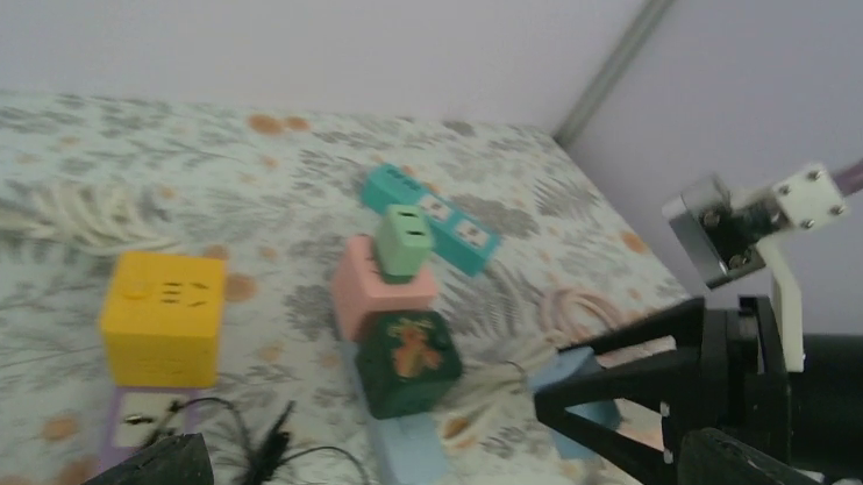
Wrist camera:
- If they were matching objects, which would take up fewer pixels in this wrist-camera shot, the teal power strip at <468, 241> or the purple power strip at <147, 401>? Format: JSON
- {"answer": "the teal power strip"}
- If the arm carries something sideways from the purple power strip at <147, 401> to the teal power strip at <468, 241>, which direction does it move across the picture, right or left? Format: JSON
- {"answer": "right"}
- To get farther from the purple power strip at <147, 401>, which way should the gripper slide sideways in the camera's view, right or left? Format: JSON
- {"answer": "right"}
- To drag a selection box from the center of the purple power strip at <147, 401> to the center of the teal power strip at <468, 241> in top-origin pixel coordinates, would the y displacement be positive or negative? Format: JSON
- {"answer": "negative"}
